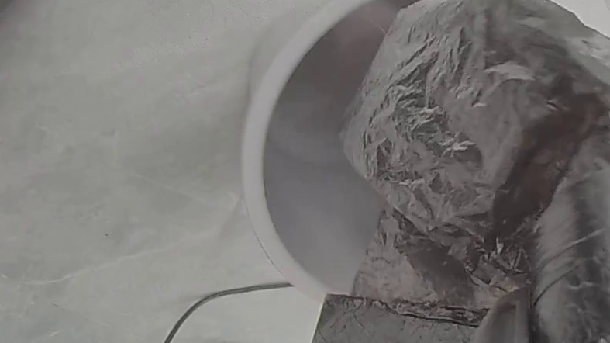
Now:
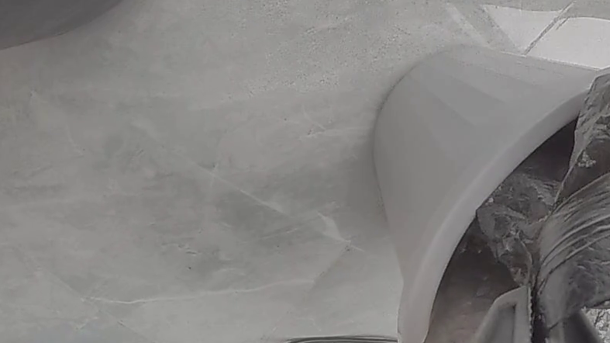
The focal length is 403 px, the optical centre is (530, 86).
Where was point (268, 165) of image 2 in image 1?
[161, 125]
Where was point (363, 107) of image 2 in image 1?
[237, 62]
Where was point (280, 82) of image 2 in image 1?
[163, 48]
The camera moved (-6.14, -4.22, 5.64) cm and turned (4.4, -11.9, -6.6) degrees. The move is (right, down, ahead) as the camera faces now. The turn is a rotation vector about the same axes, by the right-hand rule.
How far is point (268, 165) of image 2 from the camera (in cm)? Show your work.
In image 1: (161, 125)
Lens distortion: too large to triangulate
Estimated depth ≈ 30.5 cm
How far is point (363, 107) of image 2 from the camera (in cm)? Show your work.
In image 1: (237, 62)
Lens distortion: too large to triangulate
Estimated depth ≈ 33.8 cm
